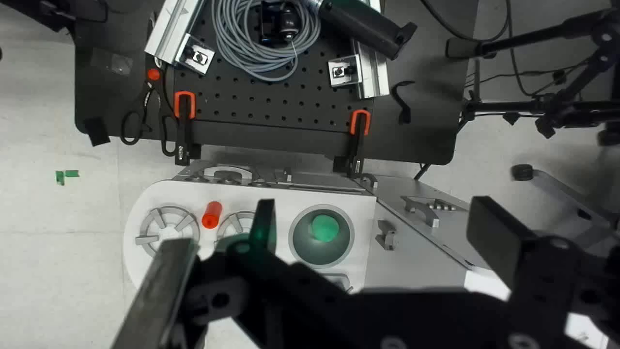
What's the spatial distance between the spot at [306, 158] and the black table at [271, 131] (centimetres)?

73.1 centimetres

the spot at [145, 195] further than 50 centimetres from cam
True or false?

true

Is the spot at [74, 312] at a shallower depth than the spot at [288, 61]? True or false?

false

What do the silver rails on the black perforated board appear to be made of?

The silver rails appear to be made of metal.

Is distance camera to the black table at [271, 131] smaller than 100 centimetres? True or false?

true

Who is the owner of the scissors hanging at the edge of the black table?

The owner of the scissors cannot be determined from the photo.

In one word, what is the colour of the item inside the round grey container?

Green

